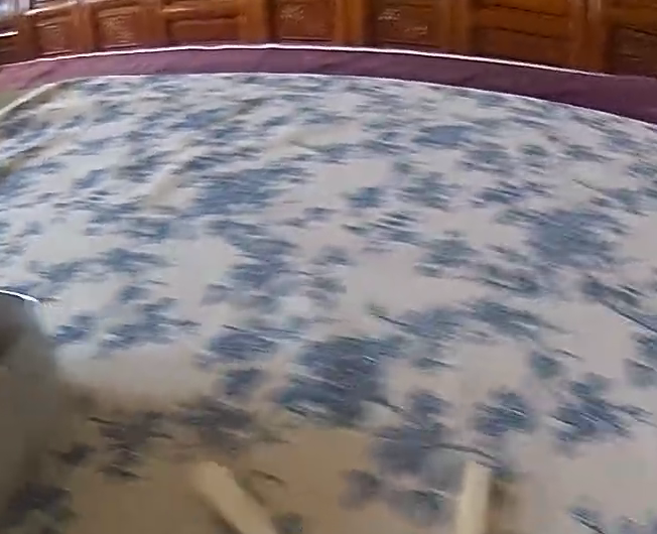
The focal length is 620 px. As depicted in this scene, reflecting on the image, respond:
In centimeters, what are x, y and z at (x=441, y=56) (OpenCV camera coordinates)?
(22.0, -42.8, 118.3)

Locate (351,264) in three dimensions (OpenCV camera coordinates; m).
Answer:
(0.013, -0.002, 0.365)

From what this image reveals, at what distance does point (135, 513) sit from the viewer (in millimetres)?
226

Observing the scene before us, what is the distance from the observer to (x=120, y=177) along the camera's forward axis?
493mm

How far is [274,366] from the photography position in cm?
29.5

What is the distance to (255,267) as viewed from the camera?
0.367 m

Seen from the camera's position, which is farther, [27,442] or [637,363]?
[637,363]

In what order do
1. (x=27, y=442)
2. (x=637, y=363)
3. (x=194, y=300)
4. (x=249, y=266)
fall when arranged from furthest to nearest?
1. (x=249, y=266)
2. (x=194, y=300)
3. (x=637, y=363)
4. (x=27, y=442)

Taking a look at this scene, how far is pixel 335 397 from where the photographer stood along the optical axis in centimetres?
27.7

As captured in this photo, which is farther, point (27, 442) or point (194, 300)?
point (194, 300)

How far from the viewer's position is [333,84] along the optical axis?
66.1 cm

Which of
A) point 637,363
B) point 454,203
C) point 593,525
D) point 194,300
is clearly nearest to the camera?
point 593,525

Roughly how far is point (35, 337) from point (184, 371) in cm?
7.8

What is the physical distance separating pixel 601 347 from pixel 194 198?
29.4 cm

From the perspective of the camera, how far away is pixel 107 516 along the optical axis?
0.740 ft

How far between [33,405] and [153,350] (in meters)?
0.077

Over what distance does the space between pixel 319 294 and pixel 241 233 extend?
0.084 m

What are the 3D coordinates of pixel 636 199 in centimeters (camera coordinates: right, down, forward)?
(23.7, -6.3, 44.3)

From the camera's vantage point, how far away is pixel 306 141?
0.525 m

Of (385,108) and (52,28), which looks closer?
(385,108)

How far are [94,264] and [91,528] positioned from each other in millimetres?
202

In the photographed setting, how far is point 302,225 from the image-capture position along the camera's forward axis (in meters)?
0.405

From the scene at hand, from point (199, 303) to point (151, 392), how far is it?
0.069 m
